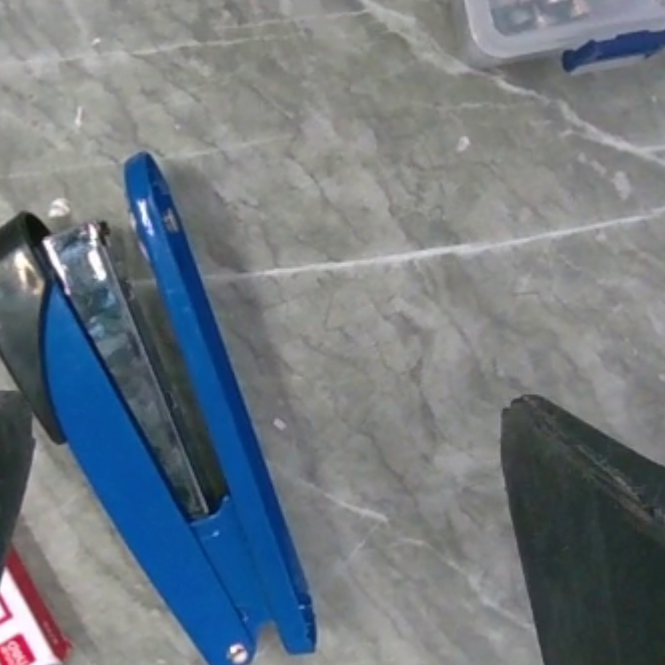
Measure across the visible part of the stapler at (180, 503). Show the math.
Real size ≈ 13.7 cm
Edge pixels: (64, 232), (247, 659)
Apparent size = √((247 - 64)² + (659 - 232)²) = 465 px
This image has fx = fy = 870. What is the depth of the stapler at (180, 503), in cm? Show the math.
Distance = focal length · real size / apparent size = 870 · 13.7 / 465 = 25.6 cm
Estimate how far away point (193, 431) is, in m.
0.266
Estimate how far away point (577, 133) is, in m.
0.284
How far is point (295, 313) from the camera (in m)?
0.280
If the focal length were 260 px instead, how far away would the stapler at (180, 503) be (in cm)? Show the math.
Distance = focal length · real size / apparent size = 260 · 13.7 / 465 = 7.7 cm
